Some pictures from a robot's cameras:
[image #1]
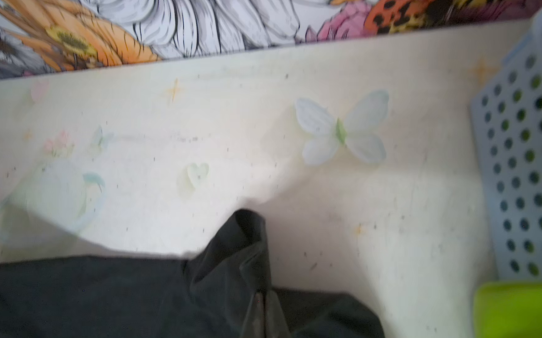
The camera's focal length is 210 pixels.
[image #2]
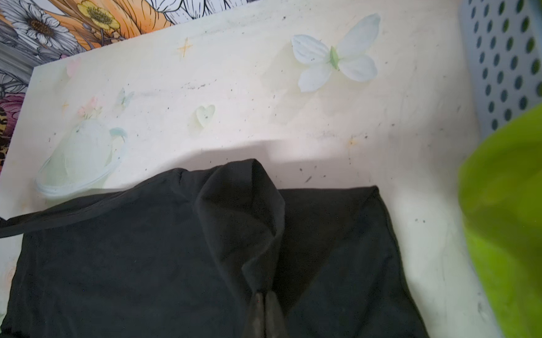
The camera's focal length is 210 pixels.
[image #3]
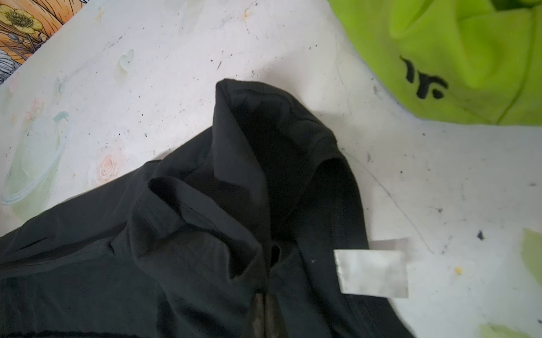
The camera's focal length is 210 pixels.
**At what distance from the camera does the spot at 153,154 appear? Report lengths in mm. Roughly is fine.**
271 mm.

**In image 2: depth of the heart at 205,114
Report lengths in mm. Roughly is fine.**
311 mm.

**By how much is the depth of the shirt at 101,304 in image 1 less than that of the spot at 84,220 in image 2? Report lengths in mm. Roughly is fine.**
60 mm.

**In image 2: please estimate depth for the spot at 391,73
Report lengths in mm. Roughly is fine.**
238 mm.

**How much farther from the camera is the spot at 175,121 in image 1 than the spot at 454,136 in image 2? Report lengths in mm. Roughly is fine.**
106 mm.

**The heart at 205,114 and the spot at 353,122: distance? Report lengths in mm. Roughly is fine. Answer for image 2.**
203 mm.

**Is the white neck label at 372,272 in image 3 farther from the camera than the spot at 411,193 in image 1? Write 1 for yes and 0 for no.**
0

